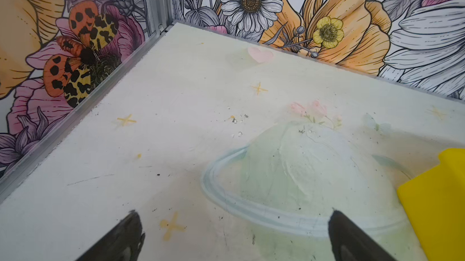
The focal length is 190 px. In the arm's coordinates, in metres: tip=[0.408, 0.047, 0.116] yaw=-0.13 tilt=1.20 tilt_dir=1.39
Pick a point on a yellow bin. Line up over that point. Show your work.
Yellow bin: at (457, 201)
Spot straight below the gripper: (219, 259)
Error right in the image ≈ 0.204 m
Error up in the image ≈ 0.034 m
Image right, in the arm's axes = (cos(yaw), sin(yaw)) = (cos(-0.13), sin(-0.13)) = (0.992, -0.130)
Image up, in the arm's axes = (-sin(yaw), cos(yaw)) = (0.130, 0.992)
Move = error right × image right + error up × image up = 0.204 × (0.992, -0.130) + 0.034 × (0.130, 0.992) = (0.207, 0.007) m
New position = tip + move = (0.408, 0.047) + (0.207, 0.007) = (0.615, 0.054) m
Distance to move = √(0.207² + 0.007²) = 0.207 m
Already lined up (within 0.02 m)? 0.207 ≥ 0.02, so no
